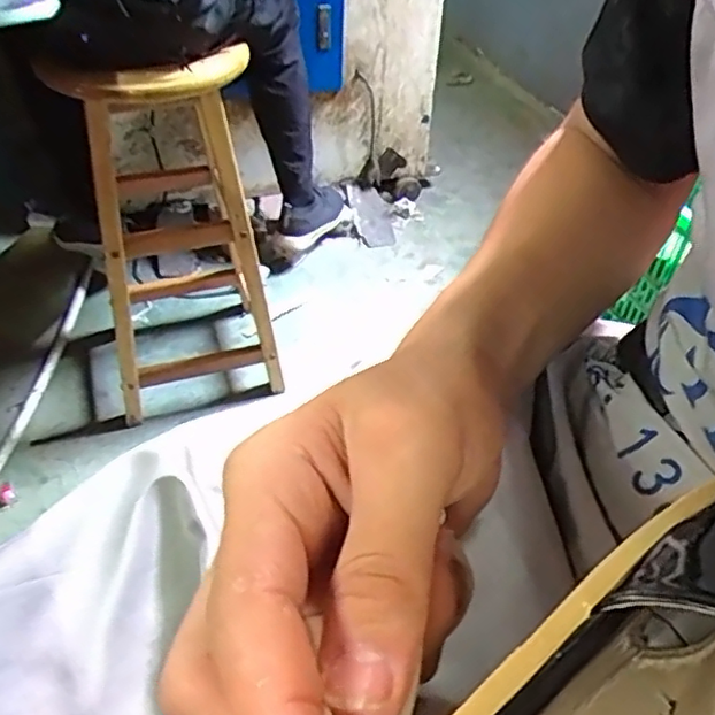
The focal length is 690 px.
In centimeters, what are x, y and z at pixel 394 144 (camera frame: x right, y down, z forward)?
(9.5, -54.5, 177.2)

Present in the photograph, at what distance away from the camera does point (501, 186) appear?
81.69 inches

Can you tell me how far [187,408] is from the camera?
4.319ft

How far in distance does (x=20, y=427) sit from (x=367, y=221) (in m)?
0.940

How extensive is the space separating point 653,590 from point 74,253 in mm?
1508

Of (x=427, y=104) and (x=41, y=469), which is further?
(x=427, y=104)

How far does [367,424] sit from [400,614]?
4.5 cm

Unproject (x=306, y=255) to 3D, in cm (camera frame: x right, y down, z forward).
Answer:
(-12.1, -24.0, 163.7)

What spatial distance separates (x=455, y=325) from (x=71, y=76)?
786 mm

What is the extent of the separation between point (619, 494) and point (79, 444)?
3.604 feet

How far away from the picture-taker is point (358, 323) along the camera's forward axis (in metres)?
1.514

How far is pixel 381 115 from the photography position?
169.6cm

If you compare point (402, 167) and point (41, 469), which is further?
point (402, 167)

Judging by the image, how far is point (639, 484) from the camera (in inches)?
10.89

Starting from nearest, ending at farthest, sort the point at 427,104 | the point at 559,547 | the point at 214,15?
the point at 559,547 < the point at 214,15 < the point at 427,104

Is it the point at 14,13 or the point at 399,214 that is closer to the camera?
the point at 14,13

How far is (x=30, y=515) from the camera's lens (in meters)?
1.119

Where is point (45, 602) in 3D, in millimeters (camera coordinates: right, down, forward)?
(-124, 97, 274)

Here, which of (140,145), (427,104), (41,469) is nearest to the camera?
(41,469)

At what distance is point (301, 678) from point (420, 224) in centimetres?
170.2

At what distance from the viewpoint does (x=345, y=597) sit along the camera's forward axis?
0.508 ft

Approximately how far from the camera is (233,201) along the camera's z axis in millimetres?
1089

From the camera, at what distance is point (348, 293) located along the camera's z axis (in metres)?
1.582
